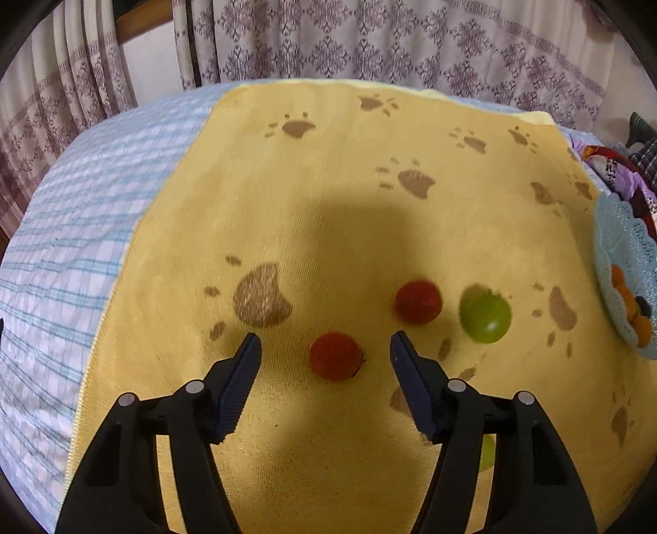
Can I get the width of the red fruit at 336,356? No need to be exact. Answer in a sentence.
=> It measures about 0.03 m.
Out of the yellow paw-print blanket at 311,199 and the red fruit at 336,356, which one is the farther away? Answer in a sentence.
=> That would be the yellow paw-print blanket.
I want to know how far the yellow paw-print blanket at 311,199 is from the red fruit at 336,356. No need to be exact. Answer in a sentence.
=> I get 0.13 m.
